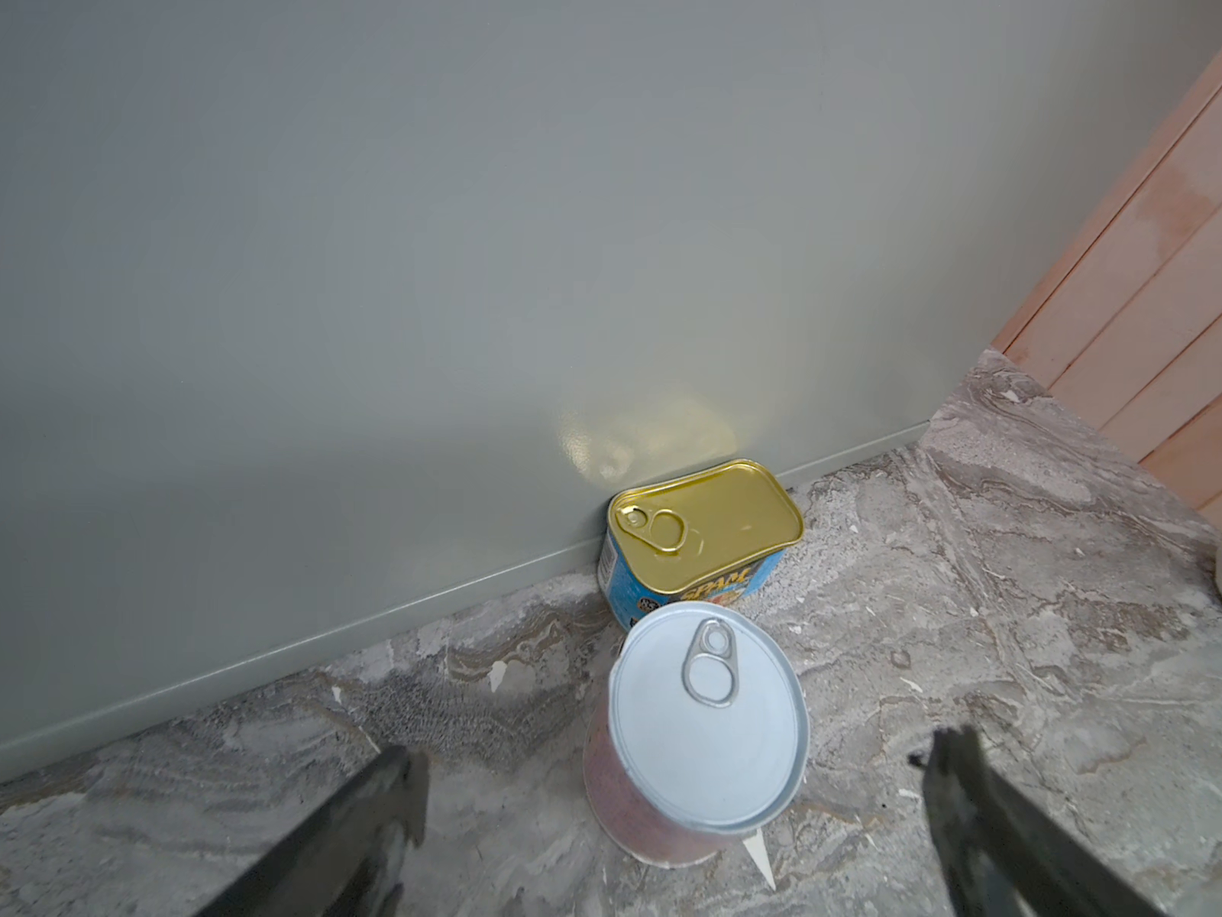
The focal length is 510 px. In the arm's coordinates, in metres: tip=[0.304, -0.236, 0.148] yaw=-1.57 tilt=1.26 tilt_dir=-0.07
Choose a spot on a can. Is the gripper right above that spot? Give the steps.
Can: at (701, 727)
Going straight down, the gripper lands at: (577, 898)
Gap right in the picture: about 0.032 m
Gap up in the picture: about 0.038 m
Picture right, in the arm's axes = (cos(yaw), sin(yaw)) = (cos(-1.57), sin(-1.57)) = (0.001, -1.000)
Picture up, in the arm's axes = (-sin(yaw), cos(yaw)) = (1.000, 0.001)
Move = gap right * picture right + gap up * picture up = 0.032 * (0.001, -1.000) + 0.038 * (1.000, 0.001) = (0.038, -0.032) m
New position = tip + move = (0.304, -0.236) + (0.038, -0.032) = (0.342, -0.268) m
Length of the move = sqrt(0.038^2 + (-0.032)^2) = 0.050 m
Lined up (within 0.02 m)? 0.050 >= 0.02, so no
